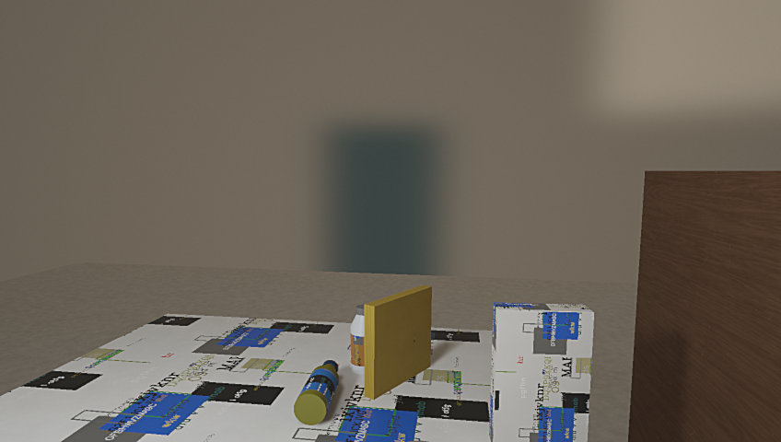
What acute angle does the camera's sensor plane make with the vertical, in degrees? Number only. 6
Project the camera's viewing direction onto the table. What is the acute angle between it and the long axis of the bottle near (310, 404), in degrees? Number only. 4
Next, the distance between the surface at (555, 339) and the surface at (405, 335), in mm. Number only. 298
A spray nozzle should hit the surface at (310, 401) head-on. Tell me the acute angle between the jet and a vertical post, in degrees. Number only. 90
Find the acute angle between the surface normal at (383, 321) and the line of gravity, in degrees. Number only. 90
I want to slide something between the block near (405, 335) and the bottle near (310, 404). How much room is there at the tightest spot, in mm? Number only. 43
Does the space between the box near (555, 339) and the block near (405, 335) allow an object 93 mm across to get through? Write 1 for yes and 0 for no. 1
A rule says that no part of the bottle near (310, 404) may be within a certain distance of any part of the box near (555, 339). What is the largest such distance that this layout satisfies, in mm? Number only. 238
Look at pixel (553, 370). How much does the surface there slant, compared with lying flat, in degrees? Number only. 90
